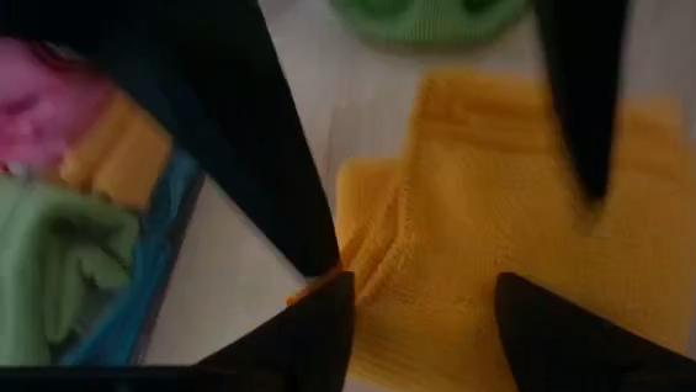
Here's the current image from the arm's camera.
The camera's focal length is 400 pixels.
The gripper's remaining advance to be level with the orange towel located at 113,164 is 116 millimetres.
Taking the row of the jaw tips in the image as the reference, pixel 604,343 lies below it.
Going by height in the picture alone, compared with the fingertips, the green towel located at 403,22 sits higher.
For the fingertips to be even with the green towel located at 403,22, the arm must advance 128 millimetres.
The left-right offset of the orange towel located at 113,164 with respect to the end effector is 165 millimetres left.
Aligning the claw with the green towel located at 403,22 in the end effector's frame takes 7 millimetres left and 83 millimetres up.
